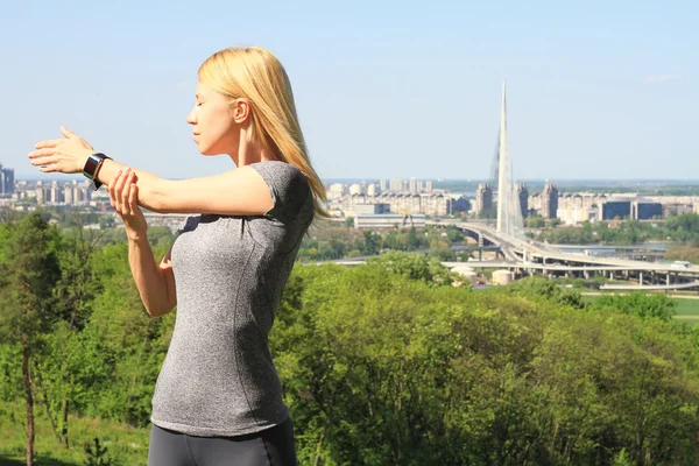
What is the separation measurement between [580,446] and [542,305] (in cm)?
1101

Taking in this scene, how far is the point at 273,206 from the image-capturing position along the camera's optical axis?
6.33 feet

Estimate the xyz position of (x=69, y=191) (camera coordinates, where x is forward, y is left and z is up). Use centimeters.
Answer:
(7975, 2042, 301)

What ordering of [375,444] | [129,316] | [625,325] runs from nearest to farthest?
1. [375,444]
2. [129,316]
3. [625,325]

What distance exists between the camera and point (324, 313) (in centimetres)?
2352

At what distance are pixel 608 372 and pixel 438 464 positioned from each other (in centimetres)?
658

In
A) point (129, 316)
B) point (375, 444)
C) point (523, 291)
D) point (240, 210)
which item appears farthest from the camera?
point (523, 291)

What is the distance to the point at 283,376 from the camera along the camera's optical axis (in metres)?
19.3

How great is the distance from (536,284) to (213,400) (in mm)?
50529

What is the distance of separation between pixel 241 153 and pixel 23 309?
61.8 feet

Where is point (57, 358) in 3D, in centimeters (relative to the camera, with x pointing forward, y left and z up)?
(2384, 636, -273)

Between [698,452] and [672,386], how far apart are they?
1.95 m

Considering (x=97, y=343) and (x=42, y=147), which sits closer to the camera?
(x=42, y=147)

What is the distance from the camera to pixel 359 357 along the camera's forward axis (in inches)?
865

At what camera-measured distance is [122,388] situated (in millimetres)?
24859

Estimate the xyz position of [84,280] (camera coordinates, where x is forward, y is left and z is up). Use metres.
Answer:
(29.47, 7.14, -1.27)

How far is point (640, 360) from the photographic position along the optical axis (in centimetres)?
2580

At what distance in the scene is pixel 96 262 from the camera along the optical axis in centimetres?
3284

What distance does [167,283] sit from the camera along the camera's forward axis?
2.15 metres

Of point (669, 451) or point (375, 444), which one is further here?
point (669, 451)

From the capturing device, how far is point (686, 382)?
87.5 ft

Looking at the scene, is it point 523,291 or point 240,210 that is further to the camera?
point 523,291

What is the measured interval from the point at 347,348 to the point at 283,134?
20.2 metres
